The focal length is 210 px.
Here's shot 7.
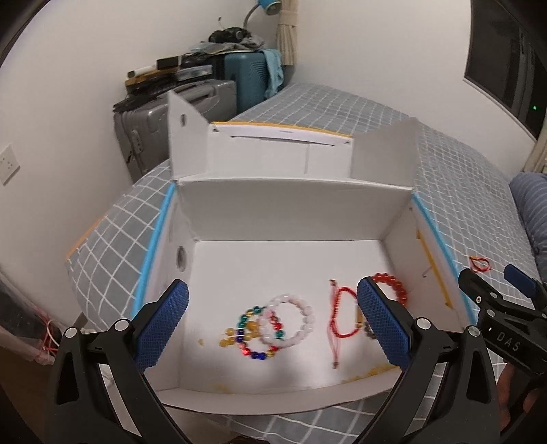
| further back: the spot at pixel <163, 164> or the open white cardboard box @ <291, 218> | the spot at pixel <163, 164> |
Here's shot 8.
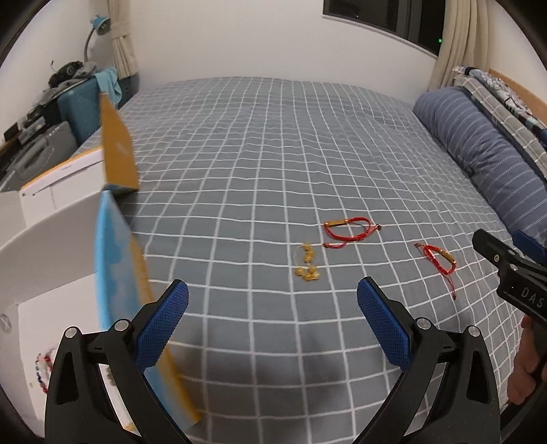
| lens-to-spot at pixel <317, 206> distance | 33.7 cm |
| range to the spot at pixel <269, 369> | 17.2 cm |
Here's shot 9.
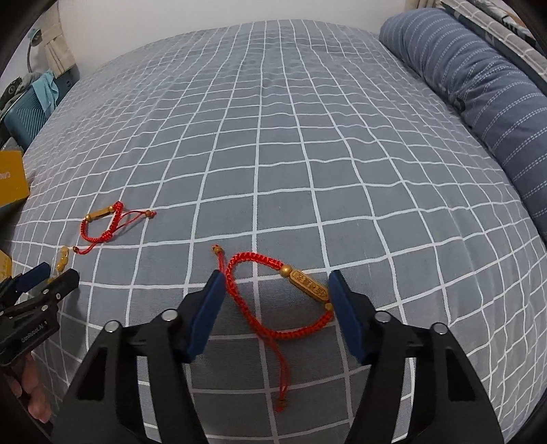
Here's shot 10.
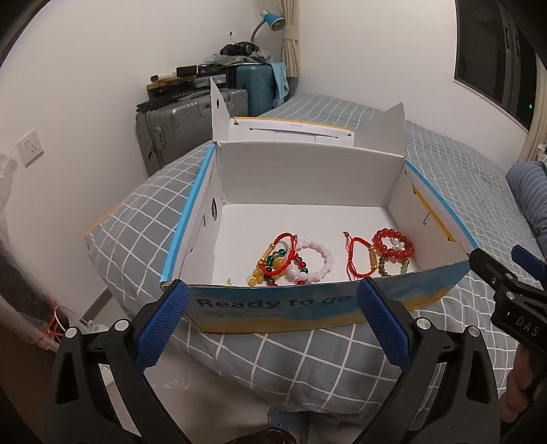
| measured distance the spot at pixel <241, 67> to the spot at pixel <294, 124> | 56.7 cm |
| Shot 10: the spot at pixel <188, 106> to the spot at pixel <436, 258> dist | 75.3 cm |
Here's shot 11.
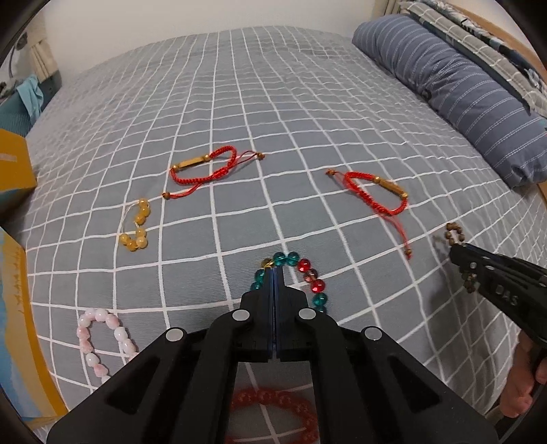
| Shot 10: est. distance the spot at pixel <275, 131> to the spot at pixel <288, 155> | 23.6 cm |
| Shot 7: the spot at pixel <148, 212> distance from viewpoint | 33.4 cm |
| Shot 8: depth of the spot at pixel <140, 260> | 22.1 cm |
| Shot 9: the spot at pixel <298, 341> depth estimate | 11.3 cm |
